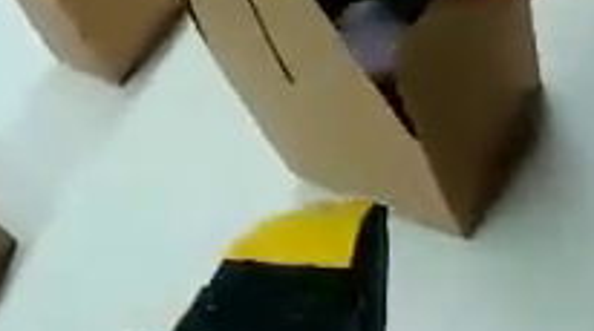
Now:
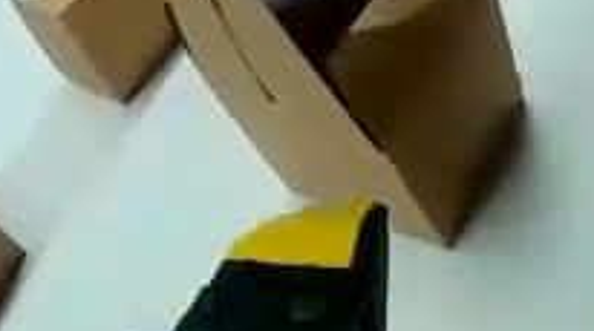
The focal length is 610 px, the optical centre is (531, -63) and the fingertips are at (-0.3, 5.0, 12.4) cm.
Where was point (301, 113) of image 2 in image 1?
[323, 94]
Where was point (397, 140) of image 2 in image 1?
[429, 127]
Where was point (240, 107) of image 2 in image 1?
[251, 87]
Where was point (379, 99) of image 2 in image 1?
[417, 87]
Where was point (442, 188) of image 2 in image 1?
[462, 178]
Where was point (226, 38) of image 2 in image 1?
[246, 12]
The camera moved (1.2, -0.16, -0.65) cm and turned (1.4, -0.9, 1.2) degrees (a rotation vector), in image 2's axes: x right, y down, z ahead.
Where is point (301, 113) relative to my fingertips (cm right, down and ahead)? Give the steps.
Match in image 1: (323, 94)
Lens distortion: too large to triangulate
Depth by eye ≈ 20.7 cm
Right of the camera ≈ -8.5 cm
Down from the camera ≈ 6.5 cm
Offset = (right, down, depth) − fingertips = (-8.5, 6.5, 20.7) − (-0.3, 5.0, 12.4) = (-8.2, 1.5, 8.3) cm
Between the fingers? no
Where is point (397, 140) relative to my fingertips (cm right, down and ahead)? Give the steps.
Match in image 1: (429, 127)
Lens distortion: too large to triangulate
Depth by eye ≈ 20.7 cm
Right of the camera ≈ -4.8 cm
Down from the camera ≈ 7.3 cm
Offset = (right, down, depth) − fingertips = (-4.8, 7.3, 20.7) − (-0.3, 5.0, 12.4) = (-4.5, 2.3, 8.3) cm
Between the fingers? no
